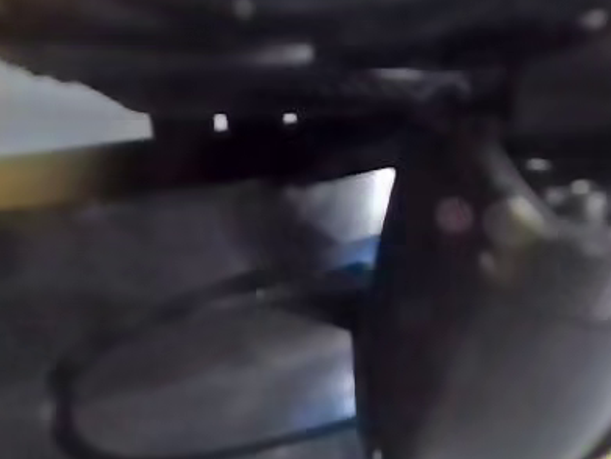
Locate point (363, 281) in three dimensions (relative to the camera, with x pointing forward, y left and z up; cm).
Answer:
(8.6, -1.0, -1.0)

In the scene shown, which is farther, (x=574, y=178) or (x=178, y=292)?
(x=178, y=292)

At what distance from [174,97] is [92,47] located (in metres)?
0.012

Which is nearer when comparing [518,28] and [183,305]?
[518,28]

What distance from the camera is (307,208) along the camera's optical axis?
0.261 ft

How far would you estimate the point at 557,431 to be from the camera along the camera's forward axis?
2.43 inches

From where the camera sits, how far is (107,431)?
0.085m

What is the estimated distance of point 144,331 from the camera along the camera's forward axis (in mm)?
80

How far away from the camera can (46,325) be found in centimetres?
7.6

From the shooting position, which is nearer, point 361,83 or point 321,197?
point 361,83

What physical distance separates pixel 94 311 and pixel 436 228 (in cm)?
5.7

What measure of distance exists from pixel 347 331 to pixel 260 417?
2.5 centimetres

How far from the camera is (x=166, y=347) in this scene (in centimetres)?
8.2

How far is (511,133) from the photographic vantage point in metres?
0.054

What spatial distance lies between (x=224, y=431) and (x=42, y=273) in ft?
0.148

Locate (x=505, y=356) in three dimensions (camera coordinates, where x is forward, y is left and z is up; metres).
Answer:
(0.057, -0.024, -0.015)

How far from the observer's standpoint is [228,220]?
0.078 m

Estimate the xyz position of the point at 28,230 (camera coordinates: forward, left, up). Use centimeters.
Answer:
(7.2, 4.4, 0.0)

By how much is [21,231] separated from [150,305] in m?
0.024

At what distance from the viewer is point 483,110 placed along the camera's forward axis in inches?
2.15
